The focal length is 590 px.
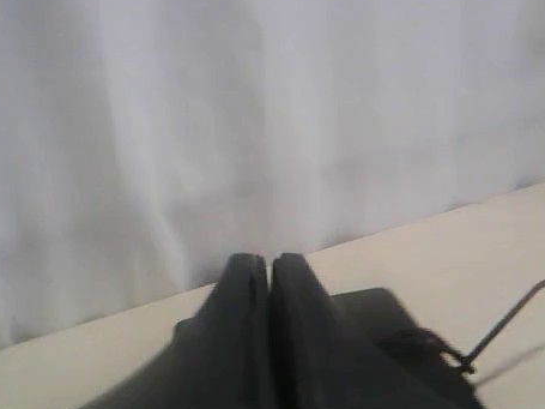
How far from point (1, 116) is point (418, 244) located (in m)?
0.536

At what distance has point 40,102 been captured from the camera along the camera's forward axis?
1.995ft

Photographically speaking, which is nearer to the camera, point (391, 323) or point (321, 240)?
point (391, 323)

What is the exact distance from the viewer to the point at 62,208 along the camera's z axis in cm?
64.8

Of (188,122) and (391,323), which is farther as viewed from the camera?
(188,122)

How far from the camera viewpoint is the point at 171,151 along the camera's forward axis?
68.6cm

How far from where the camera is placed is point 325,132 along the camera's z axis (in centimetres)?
77.1

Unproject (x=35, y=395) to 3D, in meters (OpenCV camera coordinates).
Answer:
(-0.222, 0.178, 0.572)

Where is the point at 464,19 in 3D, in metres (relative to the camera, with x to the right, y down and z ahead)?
(0.271, -0.261, 0.822)

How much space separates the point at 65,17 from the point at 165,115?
147 millimetres

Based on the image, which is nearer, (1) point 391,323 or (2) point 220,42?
(1) point 391,323

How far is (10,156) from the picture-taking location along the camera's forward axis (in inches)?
24.01

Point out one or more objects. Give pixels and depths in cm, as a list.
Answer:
- black case (398, 324): 51.8 cm

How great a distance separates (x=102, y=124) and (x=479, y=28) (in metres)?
0.548

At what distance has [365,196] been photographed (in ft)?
2.726

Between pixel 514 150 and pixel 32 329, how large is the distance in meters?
0.741

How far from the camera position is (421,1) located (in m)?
0.781

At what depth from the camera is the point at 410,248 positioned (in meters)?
0.794
